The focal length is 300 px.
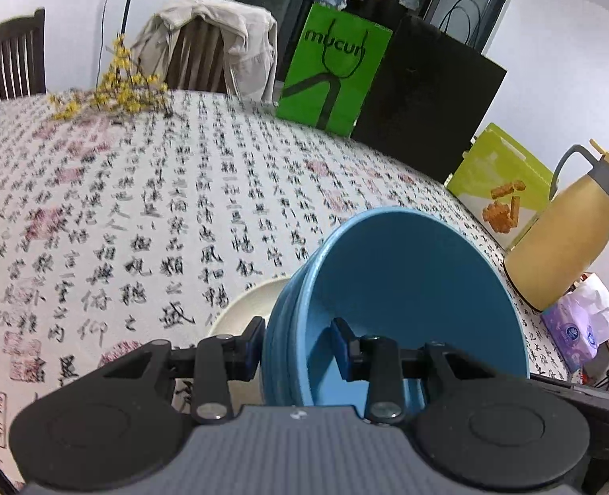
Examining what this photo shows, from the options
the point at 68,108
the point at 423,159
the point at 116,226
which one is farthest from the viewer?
the point at 423,159

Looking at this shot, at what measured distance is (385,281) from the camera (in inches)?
7.26

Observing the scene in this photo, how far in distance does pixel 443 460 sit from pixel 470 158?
69.7 centimetres

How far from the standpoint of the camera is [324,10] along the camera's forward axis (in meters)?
0.45

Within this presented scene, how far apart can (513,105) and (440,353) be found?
3.19 metres

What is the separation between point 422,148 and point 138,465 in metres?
0.72

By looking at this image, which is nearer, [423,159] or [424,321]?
[424,321]

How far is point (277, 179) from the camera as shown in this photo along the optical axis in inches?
16.87

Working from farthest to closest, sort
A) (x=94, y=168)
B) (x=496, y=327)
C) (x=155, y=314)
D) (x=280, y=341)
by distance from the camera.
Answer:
(x=94, y=168), (x=155, y=314), (x=496, y=327), (x=280, y=341)

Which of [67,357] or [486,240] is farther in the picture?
[486,240]

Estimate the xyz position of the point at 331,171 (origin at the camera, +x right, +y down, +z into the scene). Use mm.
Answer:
(47, -132, 504)

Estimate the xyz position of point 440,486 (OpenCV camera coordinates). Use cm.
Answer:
(2.4, 4.2, 3.5)

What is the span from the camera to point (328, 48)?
0.51m

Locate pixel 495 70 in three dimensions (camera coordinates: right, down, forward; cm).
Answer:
(41.8, -38.8, 46.3)

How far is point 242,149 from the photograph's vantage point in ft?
1.52

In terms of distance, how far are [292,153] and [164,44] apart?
926 millimetres

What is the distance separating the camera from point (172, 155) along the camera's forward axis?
39.0 centimetres

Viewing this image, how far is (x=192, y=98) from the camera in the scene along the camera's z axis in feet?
1.89

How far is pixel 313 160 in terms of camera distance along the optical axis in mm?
512

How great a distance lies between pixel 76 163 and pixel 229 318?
33.4 centimetres

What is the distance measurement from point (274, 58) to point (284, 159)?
3.085ft

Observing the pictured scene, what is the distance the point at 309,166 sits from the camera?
0.49 metres

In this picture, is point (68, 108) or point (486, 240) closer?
point (68, 108)
